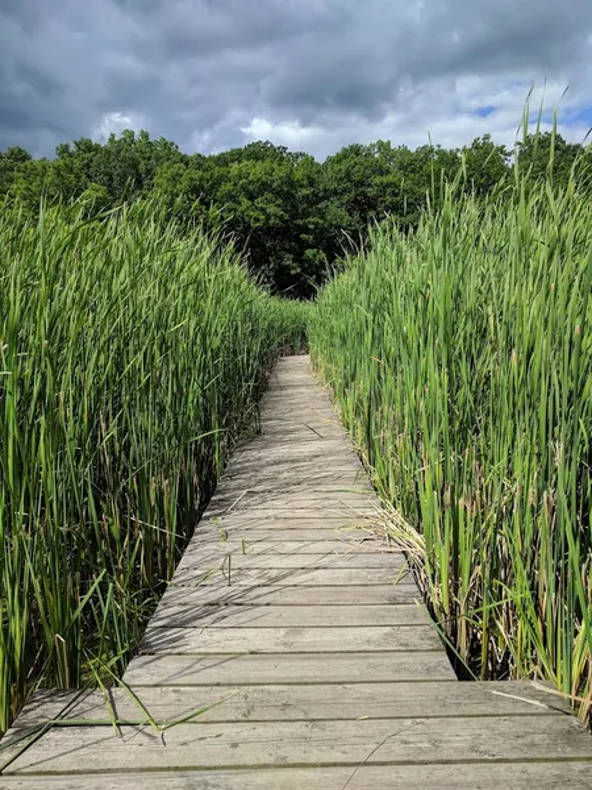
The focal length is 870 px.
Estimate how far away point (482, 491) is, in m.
3.44
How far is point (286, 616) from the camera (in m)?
3.47
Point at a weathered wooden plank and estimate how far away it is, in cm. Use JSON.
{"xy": [295, 705], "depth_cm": 285.1}
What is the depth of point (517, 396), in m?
3.08
